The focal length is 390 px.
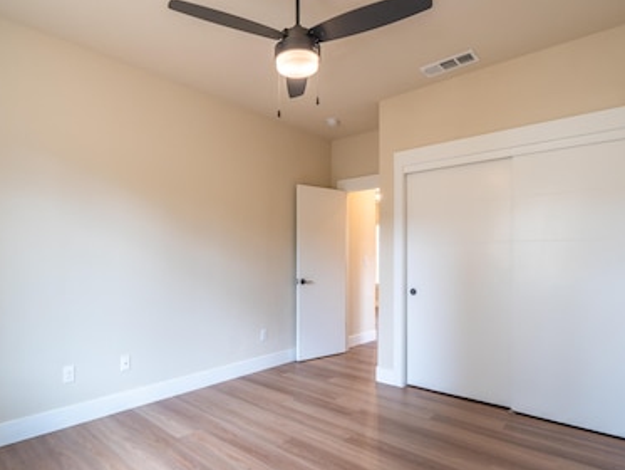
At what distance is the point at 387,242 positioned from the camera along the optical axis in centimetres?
384

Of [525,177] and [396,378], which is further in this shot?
[396,378]

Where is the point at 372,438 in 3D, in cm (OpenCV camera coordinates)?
(38, 137, 261)

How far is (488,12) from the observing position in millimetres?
2582

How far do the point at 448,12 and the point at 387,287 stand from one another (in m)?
2.26

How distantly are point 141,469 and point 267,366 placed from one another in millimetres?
2073

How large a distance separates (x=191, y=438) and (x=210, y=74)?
2.80 m

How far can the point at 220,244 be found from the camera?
3.73 m

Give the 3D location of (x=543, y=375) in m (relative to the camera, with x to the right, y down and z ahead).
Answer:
(1.67, 1.04, 3.01)

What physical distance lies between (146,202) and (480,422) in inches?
121

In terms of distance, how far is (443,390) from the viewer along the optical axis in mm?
3528

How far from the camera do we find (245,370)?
12.8ft

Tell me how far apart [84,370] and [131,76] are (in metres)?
2.30

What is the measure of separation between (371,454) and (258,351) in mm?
1929

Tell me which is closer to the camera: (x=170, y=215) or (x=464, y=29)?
(x=464, y=29)

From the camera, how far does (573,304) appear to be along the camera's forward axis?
2.92 m

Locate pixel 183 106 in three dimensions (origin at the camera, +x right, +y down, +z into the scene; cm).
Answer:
(-118, -114, 346)

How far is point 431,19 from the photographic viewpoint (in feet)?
8.59

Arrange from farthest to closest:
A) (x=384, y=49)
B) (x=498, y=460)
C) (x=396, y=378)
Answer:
(x=396, y=378), (x=384, y=49), (x=498, y=460)

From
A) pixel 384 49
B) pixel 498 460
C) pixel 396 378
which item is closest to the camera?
pixel 498 460

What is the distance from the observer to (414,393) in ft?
11.6

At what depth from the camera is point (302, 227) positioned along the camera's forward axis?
4.53 meters
